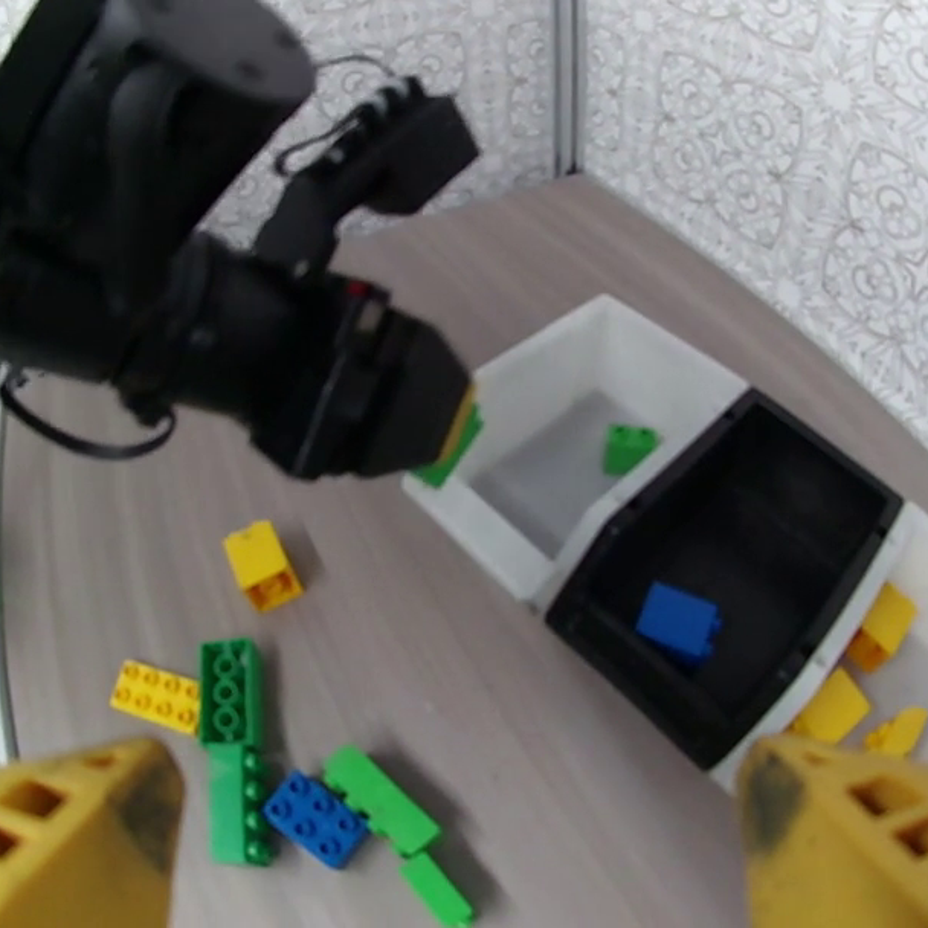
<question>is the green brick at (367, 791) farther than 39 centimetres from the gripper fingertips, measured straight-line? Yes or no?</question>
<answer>no</answer>
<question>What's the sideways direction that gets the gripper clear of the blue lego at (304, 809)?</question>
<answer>right</answer>
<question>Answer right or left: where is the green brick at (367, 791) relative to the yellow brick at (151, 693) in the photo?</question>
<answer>right</answer>
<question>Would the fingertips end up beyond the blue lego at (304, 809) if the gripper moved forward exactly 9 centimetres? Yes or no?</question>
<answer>no</answer>
